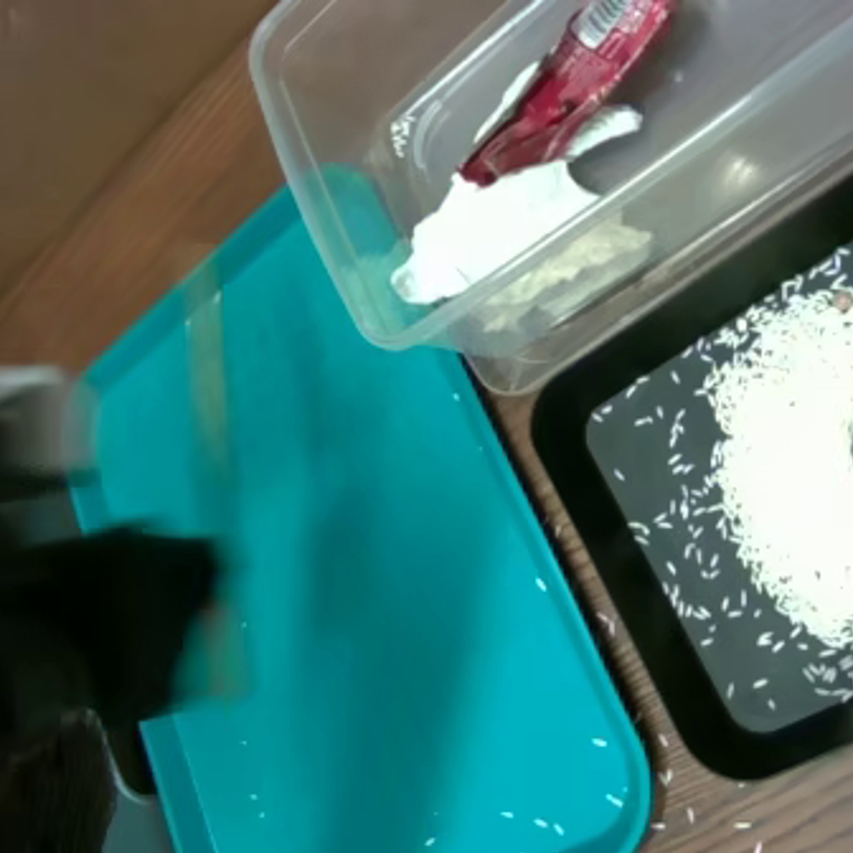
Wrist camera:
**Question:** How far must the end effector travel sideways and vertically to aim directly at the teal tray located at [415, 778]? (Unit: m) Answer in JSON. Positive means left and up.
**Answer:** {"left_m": 0.046, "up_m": -0.261}

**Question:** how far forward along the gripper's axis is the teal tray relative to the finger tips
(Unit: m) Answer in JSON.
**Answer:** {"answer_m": 0.248}

